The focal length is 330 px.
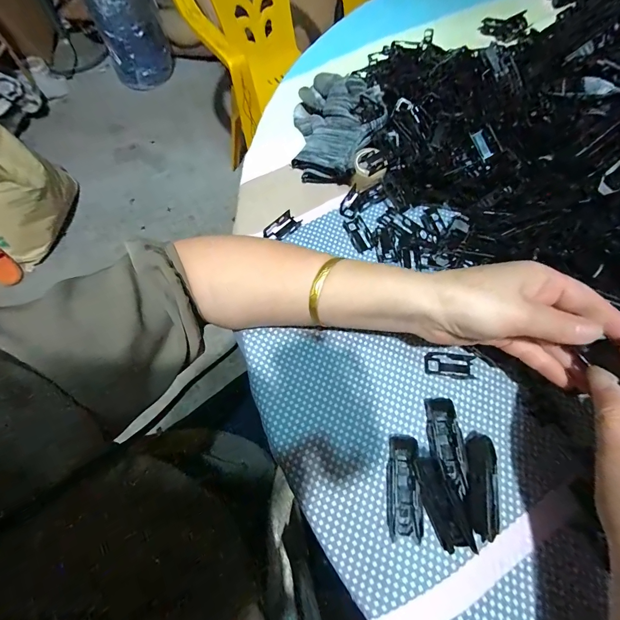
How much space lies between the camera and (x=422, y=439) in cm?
26.0

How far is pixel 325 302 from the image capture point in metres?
0.242

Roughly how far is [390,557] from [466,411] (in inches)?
4.70

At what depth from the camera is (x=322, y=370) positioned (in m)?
0.284

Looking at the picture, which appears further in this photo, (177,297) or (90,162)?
(90,162)

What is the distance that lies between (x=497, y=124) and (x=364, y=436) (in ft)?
1.033

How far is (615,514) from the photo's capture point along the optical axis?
0.533ft

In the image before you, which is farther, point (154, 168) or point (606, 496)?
point (154, 168)

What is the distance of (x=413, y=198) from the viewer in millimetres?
352

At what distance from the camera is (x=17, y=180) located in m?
1.109

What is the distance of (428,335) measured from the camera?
23.2 centimetres

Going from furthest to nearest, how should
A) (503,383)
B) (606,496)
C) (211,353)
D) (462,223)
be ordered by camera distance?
(211,353)
(462,223)
(503,383)
(606,496)

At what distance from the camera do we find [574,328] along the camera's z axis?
0.203 meters

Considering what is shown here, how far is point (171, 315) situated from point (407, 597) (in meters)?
0.252

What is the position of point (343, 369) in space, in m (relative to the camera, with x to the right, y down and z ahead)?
(0.028, 0.051, 0.285)

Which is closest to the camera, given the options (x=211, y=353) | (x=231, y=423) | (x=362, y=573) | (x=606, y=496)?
(x=606, y=496)

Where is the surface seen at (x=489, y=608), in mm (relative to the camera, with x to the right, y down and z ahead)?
(117, 195, 218)

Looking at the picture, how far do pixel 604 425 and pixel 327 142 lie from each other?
1.126ft

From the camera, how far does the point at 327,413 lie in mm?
270

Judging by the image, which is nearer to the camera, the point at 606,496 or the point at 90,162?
the point at 606,496

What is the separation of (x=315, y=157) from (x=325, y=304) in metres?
0.206

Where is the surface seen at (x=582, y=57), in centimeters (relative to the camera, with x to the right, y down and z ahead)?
(25.5, -23.6, 31.3)

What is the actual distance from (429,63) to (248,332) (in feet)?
1.177
